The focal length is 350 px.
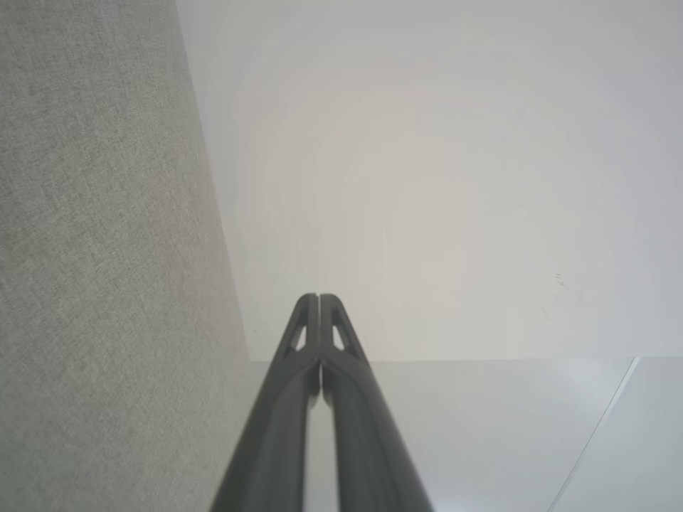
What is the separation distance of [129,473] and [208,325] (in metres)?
0.162

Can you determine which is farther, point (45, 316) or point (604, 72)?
point (604, 72)

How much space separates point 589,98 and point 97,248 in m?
0.611

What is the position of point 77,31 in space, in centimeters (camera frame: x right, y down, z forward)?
(-14.9, -12.7, 18.0)

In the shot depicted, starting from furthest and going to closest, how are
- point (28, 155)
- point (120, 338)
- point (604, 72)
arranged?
point (604, 72), point (120, 338), point (28, 155)

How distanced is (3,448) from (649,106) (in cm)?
73.9

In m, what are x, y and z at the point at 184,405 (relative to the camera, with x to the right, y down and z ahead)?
(-0.138, 0.132, 0.300)

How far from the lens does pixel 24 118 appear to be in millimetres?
146

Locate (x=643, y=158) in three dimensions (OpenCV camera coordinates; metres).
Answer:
(0.449, -0.145, 0.523)

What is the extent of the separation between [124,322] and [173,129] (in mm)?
175

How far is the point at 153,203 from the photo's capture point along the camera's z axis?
0.256 m

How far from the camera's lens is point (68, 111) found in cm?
17.3

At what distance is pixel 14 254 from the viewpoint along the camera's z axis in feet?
0.465

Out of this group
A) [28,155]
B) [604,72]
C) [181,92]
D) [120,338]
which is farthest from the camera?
[604,72]

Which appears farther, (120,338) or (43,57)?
(120,338)

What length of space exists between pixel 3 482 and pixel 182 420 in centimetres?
17.1

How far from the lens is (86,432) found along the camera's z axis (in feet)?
0.599

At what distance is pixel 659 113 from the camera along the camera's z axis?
0.495 metres

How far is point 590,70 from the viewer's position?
472mm

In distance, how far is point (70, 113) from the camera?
0.570ft

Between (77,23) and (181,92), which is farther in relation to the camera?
(181,92)

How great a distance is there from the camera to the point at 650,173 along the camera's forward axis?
0.534 meters

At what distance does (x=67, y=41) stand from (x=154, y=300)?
6.72 inches
